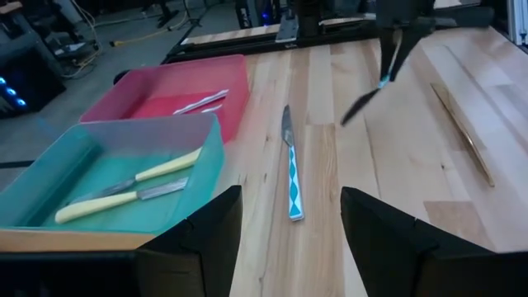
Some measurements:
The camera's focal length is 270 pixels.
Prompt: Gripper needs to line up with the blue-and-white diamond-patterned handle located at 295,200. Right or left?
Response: right

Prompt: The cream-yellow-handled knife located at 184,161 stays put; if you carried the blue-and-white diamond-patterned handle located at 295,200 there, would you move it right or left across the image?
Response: left

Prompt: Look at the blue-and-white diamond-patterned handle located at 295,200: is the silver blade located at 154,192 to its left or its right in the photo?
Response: left

